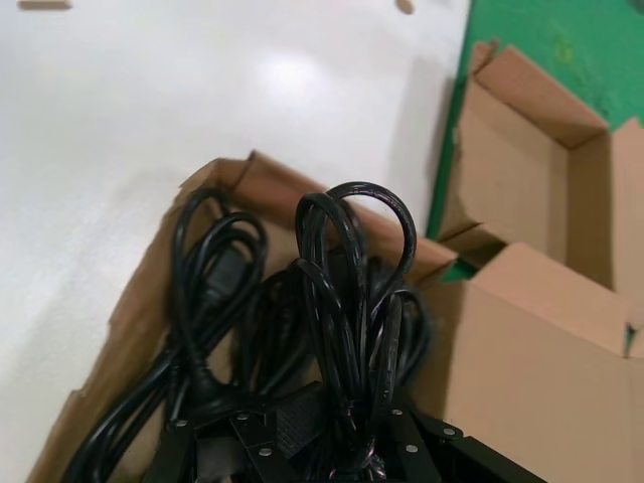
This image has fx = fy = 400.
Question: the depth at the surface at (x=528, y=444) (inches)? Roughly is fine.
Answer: I'd say 11 inches.

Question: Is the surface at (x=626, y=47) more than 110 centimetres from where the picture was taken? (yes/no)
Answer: No.

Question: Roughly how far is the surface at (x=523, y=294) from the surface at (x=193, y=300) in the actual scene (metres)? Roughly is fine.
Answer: They're about 0.26 metres apart.

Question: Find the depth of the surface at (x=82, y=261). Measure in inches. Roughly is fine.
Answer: Depth: 10 inches.

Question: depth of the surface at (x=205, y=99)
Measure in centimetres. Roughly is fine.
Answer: I'd say 33 centimetres.

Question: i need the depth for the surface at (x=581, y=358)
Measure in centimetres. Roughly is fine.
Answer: Approximately 33 centimetres.

